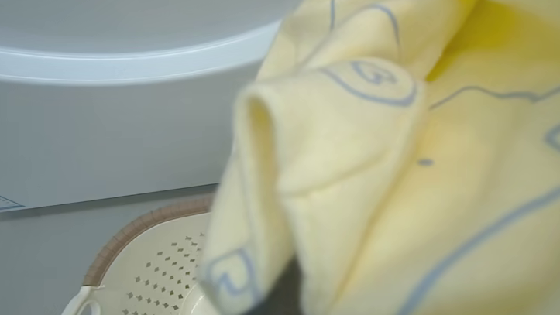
**Question:** Work out how far the surface at (101, 91) is from the camera's viewpoint. Roughly is fine.
**Answer:** Approximately 284mm.

**Question:** For the log: distance between the surface at (35, 221) and the surface at (116, 9)? Roughly is fine.
**Answer:** Approximately 346mm.

**Question:** depth from camera for the surface at (35, 221)
Roughly is fine.
**Answer:** It's 490mm away.

**Question:** Given 980mm, is the surface at (99, 172) nearer the camera than that?
**Answer:** yes

**Question:** I'd like the distance from the camera to the surface at (116, 9). Roughly is fine.
**Answer:** 239mm.

**Question:** Check whether the surface at (125, 39) lies at a greater depth than the surface at (212, 170).
**Answer:** no

**Question:** Find the distance between the surface at (101, 91) and the surface at (125, 39). Roughly is fine.
**Answer:** I get 45mm.

**Question:** distance the surface at (163, 20) and the surface at (99, 172)
Roughly is fine.
**Answer:** Straight line: 205mm.

